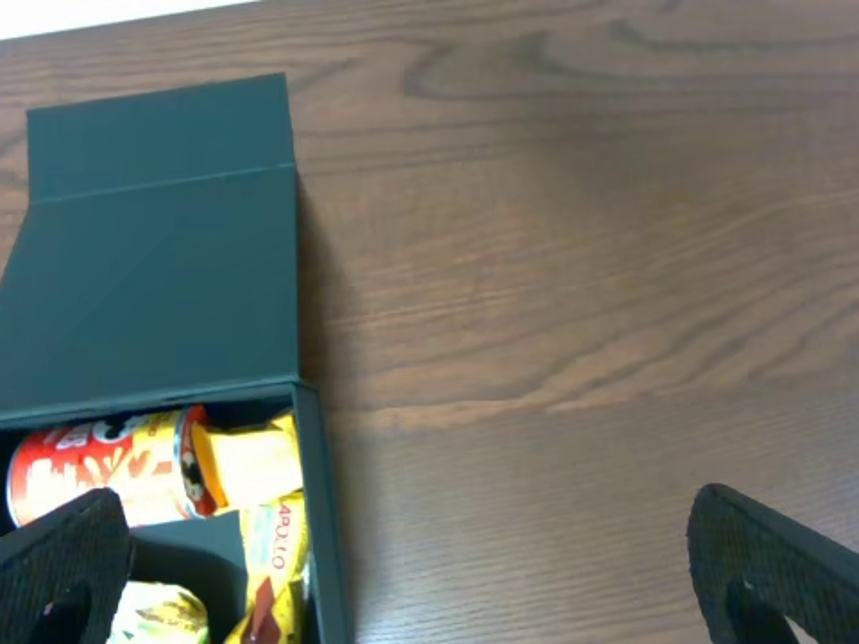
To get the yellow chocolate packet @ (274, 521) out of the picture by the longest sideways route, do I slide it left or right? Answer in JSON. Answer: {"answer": "right"}
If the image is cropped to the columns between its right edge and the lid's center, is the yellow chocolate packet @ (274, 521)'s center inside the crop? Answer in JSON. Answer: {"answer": "yes"}
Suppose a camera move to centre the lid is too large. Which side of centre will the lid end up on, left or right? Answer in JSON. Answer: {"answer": "right"}
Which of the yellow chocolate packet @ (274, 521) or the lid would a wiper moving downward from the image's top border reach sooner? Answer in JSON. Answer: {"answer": "the lid"}
